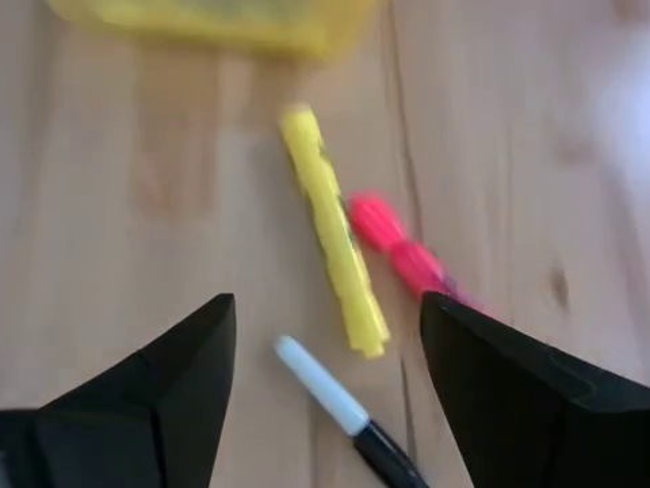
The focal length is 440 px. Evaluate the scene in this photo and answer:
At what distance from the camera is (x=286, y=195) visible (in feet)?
0.719

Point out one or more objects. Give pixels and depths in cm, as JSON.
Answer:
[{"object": "black cap", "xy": [387, 456], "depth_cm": 18.6}]

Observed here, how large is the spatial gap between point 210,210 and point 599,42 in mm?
252

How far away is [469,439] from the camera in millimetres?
87

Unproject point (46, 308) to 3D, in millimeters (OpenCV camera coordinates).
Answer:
(-125, 29, 189)

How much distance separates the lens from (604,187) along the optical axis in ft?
0.805

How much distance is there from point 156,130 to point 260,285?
0.316 ft

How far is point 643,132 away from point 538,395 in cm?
25.8

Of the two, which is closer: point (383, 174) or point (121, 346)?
point (121, 346)

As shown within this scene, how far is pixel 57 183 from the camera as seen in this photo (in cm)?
20.5

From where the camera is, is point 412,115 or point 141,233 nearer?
point 141,233

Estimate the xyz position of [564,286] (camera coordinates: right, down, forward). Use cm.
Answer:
(11.8, 2.1, 22.6)

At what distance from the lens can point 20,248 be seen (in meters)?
0.194

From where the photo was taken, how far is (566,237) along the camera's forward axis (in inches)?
9.22

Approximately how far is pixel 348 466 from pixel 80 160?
0.624ft

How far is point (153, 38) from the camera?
234 mm

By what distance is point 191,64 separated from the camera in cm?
23.3

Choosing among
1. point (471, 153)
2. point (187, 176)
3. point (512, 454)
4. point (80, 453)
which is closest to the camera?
point (80, 453)
